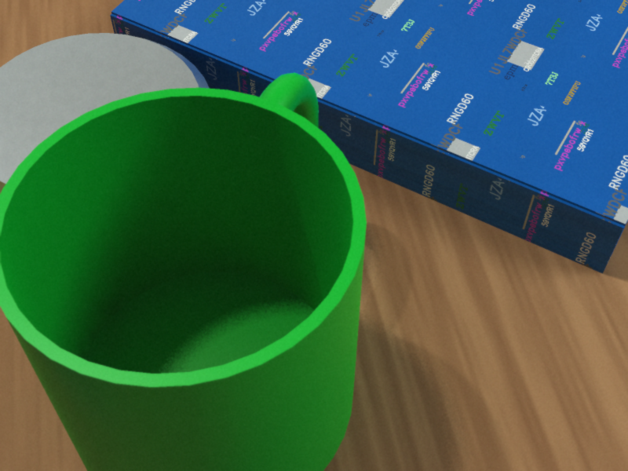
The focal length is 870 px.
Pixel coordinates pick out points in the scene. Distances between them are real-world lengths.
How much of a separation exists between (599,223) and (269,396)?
0.453ft

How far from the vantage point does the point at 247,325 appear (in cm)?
27.7

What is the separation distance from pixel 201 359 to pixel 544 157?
130 millimetres

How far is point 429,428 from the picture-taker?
0.853 ft

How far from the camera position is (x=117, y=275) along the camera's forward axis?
269 millimetres

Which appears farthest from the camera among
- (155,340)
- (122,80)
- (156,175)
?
(122,80)

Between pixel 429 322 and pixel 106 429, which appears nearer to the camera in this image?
pixel 106 429

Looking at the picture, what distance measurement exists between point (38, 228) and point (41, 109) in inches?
3.26

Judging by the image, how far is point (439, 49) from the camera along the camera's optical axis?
0.323 meters

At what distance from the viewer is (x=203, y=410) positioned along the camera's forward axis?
0.186 metres

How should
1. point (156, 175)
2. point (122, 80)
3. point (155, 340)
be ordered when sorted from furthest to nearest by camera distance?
point (122, 80) → point (155, 340) → point (156, 175)

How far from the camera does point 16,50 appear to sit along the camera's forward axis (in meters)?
0.362

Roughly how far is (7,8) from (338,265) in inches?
8.81

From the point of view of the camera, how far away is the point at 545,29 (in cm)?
33.0

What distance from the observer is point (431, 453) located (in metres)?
0.255

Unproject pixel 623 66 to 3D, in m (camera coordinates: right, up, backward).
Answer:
(0.113, 0.061, -0.317)

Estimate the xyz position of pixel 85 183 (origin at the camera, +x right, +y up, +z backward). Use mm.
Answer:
(-61, 14, -233)

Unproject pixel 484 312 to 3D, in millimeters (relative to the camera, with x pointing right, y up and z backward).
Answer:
(56, -25, -284)

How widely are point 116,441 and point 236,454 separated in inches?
1.10

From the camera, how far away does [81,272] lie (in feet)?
0.825

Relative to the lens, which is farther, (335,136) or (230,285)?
(335,136)

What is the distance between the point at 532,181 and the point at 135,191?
127mm

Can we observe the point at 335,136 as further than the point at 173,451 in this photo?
Yes
